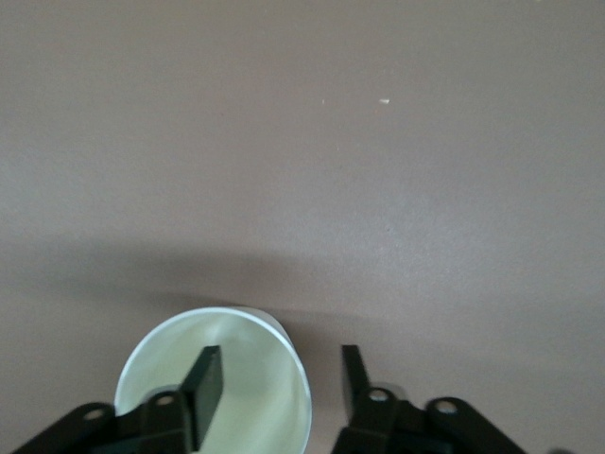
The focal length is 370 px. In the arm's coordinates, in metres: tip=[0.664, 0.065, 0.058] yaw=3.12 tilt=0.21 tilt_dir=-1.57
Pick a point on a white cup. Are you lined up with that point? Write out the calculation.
White cup: at (263, 411)
Spot straight below the gripper: (286, 338)
Error right in the image ~ -0.013 m
Error up in the image ~ -0.040 m
Image right, in the arm's axes = (cos(yaw), sin(yaw)) = (cos(3.12), sin(3.12)) = (-1.000, 0.022)
Image up, in the arm's axes = (-sin(yaw), cos(yaw)) = (-0.022, -1.000)
Move = error right * image right + error up * image up = -0.013 * (-1.000, 0.022) + (-0.040) * (-0.022, -1.000) = (0.014, 0.040) m
Target = tip + move = (0.664, 0.065) + (0.014, 0.040) = (0.678, 0.105) m
Length of the move = sqrt(0.014**2 + 0.040**2) = 0.042 m
Lined up (within 0.02 m)? 0.042 >= 0.02, so no
